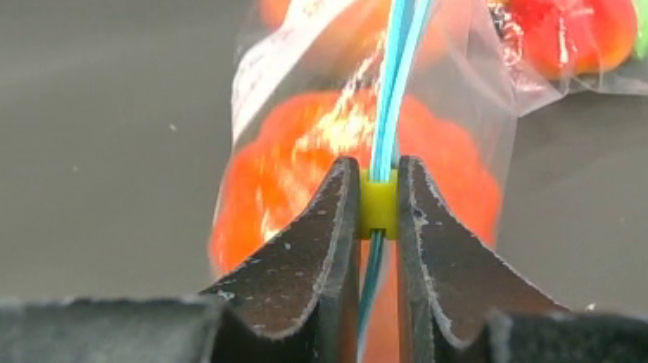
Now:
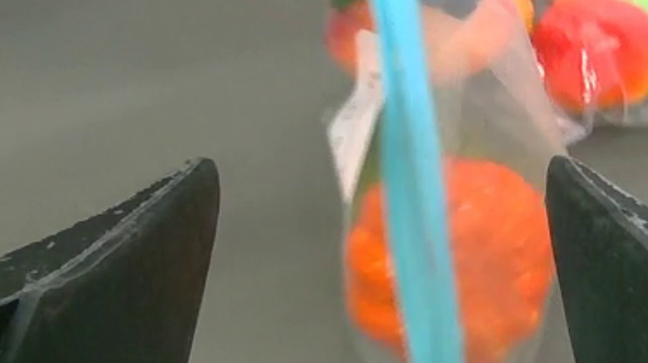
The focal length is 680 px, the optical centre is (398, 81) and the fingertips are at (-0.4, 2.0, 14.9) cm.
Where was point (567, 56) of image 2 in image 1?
[545, 20]
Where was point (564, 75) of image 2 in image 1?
[541, 38]
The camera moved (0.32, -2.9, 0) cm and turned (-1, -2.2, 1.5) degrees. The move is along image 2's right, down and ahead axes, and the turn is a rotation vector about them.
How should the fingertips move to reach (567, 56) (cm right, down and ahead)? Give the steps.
Same point in image 1: (545, 20)
Lens distortion: small
Corrected for the turn = (545, 20) rotated by (1, 2.2, -1.5) degrees = (571, 3)
Disparity in y = 3 - 56 = -53 px
Pixels from centre = 3 - 81 = -78 px
Depth = (focal length · move down - pixels from centre · move ahead) / disparity = (680 · (-2.9) - (-78) · 0) / (-53) = (-1972 - 0) / (-53) = -1972 / (-53) = 37.2 cm
Right of the camera = (x - centre x) · depth / focal length = (567 - 398) · 37.2 / 680 = 9.2 cm
Down from the camera = (y - centre y) · depth / focal length = (56 - 81) · 37.2 / 680 = -1.4 cm
Offset = (right, down, depth) - fingertips = (9.2, -1.4, 37.2) - (-0.4, 2.0, 14.9) = (9.6, -3.4, 22.3) cm
Between the fingers? no
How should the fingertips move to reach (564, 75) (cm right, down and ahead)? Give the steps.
Same point in image 1: (541, 38)
Lens distortion: small
Corrected for the turn = (541, 38) rotated by (1, 2.2, -1.5) degrees = (567, 22)
Disparity in y = 22 - 75 = -53 px
Pixels from centre = 22 - 81 = -59 px
Depth = (focal length · move down - pixels from centre · move ahead) / disparity = (680 · (-2.9) - (-59) · 0) / (-53) = (-1972 - 0) / (-53) = -1972 / (-53) = 37.2 cm
Right of the camera = (x - centre x) · depth / focal length = (564 - 398) · 37.2 / 680 = 9.1 cm
Down from the camera = (y - centre y) · depth / focal length = (75 - 81) · 37.2 / 680 = -0.3 cm
Offset = (right, down, depth) - fingertips = (9.1, -0.3, 37.2) - (-0.4, 2.0, 14.9) = (9.5, -2.3, 22.3) cm
Between the fingers? no
